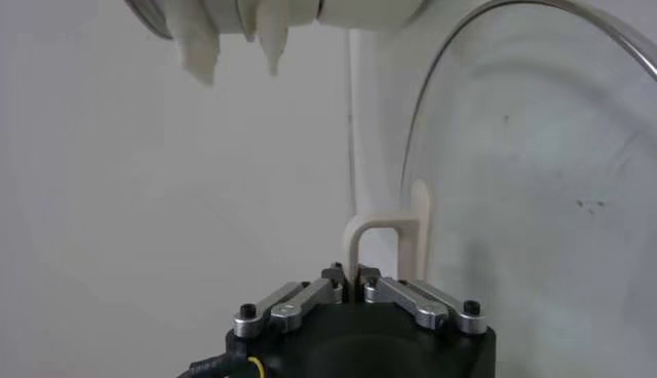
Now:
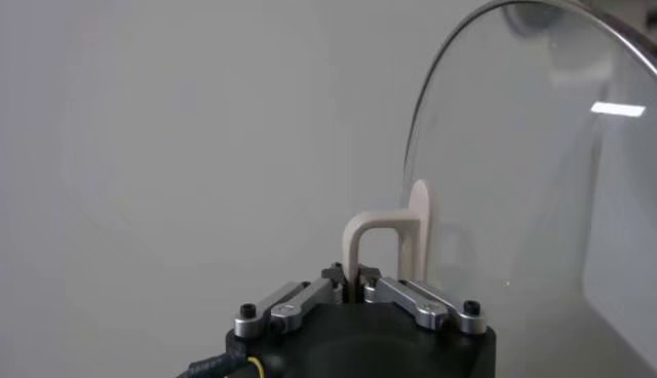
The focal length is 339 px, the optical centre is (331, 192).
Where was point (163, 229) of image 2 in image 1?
out of view
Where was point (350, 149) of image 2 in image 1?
[115, 173]
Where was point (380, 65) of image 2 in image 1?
[140, 86]
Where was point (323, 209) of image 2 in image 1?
[89, 241]
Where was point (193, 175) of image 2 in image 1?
out of view
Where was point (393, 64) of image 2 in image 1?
[155, 86]
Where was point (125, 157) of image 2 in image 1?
out of view
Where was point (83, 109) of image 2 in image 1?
out of view
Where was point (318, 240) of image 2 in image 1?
[86, 279]
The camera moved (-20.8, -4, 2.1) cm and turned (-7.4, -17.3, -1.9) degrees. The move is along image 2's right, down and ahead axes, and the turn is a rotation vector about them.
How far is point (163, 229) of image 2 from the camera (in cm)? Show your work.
Match in image 1: out of view, so can't triangulate
Depth ≈ 70.4 cm
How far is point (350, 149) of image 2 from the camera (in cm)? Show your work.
Match in image 1: (115, 173)
Lens distortion: small
Corrected for the turn = (115, 173) rotated by (7.4, 17.3, 1.9) degrees = (238, 129)
Parallax in x = 238 - 350 = -112 px
Pixels from centre = 238 - 331 = -93 px
Depth = (focal length × move right - pixels from centre × move ahead) / parallax = (339 × (-20.8) - (-93) × 2.1) / (-112) = (-7051.2 - (-195.3)) / (-112) = -6855.9 / (-112) = 61.2 cm
